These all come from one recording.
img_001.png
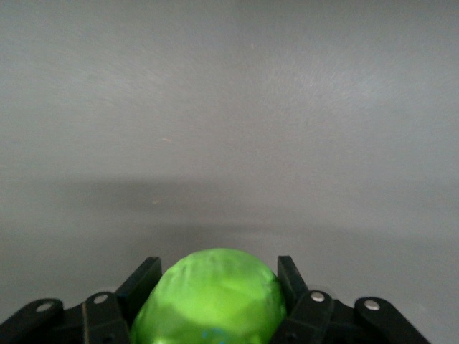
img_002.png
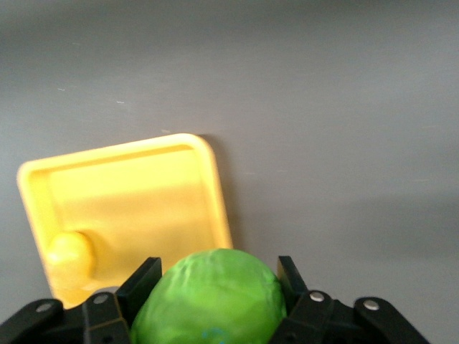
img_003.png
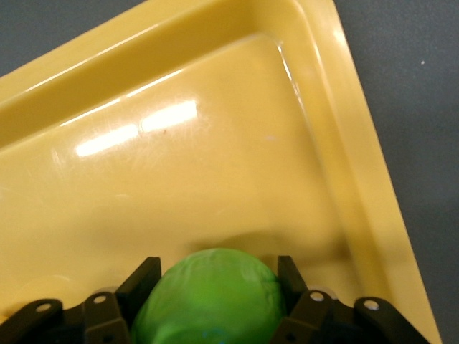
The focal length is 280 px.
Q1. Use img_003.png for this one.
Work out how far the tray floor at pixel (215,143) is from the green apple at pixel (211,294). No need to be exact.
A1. 84 mm

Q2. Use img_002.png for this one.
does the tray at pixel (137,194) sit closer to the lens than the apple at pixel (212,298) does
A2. nope

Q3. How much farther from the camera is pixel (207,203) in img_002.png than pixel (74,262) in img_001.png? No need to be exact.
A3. 110 mm

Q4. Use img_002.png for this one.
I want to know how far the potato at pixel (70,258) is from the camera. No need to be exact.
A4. 426 mm

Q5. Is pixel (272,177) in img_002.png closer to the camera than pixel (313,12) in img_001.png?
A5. nope

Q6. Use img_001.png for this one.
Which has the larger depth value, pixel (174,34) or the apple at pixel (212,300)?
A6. pixel (174,34)

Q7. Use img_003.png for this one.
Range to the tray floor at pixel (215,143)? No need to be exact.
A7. 164 mm

